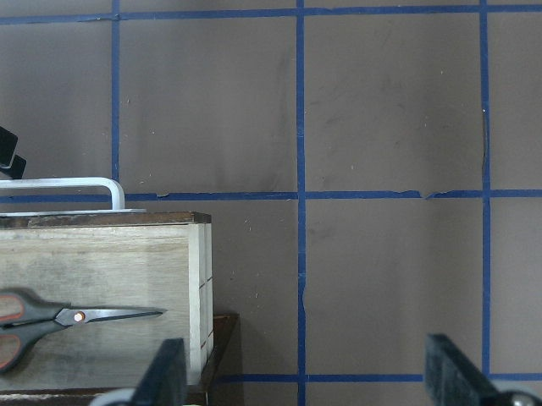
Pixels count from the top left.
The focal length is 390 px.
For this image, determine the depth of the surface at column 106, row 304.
The distance from the camera to the surface at column 106, row 304 is 38.7cm.
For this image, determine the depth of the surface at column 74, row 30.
The distance from the camera to the surface at column 74, row 30 is 51.6cm.
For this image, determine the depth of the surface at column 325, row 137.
The distance from the camera to the surface at column 325, row 137 is 51.1cm.
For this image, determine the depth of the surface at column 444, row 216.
The distance from the camera to the surface at column 444, row 216 is 50.9cm.
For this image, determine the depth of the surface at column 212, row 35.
The distance from the camera to the surface at column 212, row 35 is 51.3cm.
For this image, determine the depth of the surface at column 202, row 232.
The distance from the camera to the surface at column 202, row 232 is 36.3cm.
